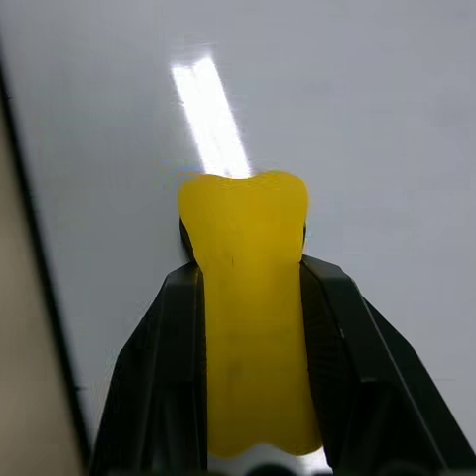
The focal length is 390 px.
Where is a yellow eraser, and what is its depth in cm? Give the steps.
Position in the image: (243, 247)
Edges: (242, 177), (257, 445)
Size in pixels = sqrt((257 - 242)^2 + (445 - 177)^2) = 268 px
Real size: about 6.2 cm
Depth = focal length * real size / size in pixels = 390 * 6.2 / 268 = 9.0 cm
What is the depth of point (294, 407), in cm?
8.2
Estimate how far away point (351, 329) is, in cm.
6.7
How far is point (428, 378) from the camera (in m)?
0.06
